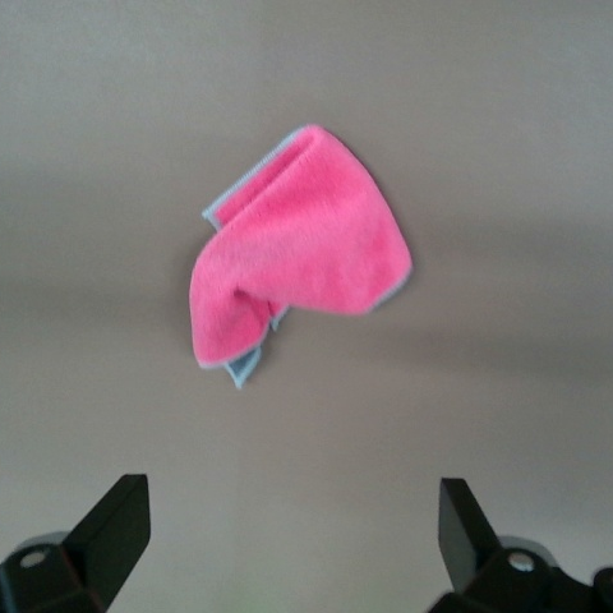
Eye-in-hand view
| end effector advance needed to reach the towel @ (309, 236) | 21.7 cm |
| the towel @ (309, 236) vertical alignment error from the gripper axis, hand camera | Up 8.9 cm |
